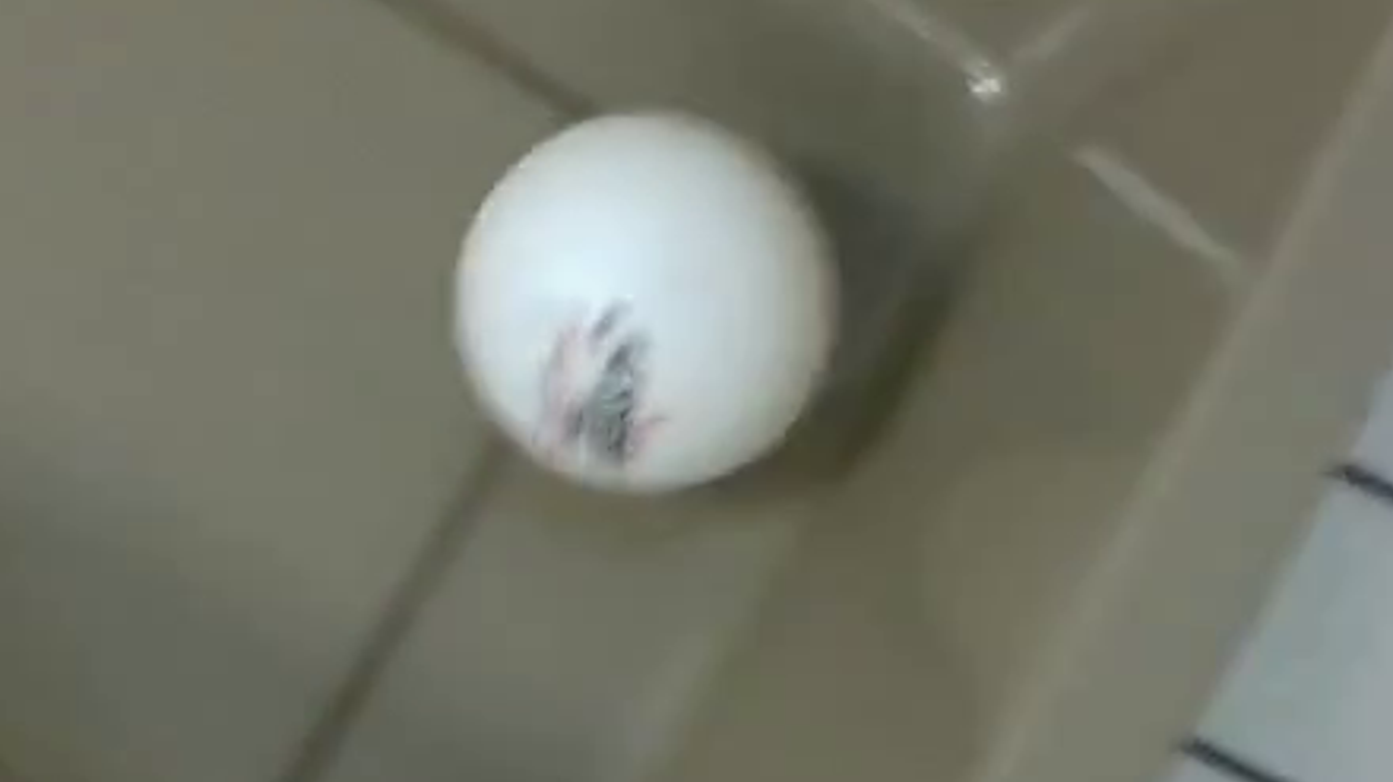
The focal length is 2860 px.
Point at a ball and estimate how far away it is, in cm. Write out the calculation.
Pixel: (637, 292)
Edges: (454, 302), (834, 302)
Size in pixels = 834 − 454 = 380 px
Actual size ≈ 4.0 cm
Distance from the camera = focal length × actual size / size in pixels = 2860 × 4.0 / 380 = 30.1 cm
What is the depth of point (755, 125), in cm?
33.0
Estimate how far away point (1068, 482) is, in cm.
26.2
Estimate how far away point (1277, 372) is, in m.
0.246
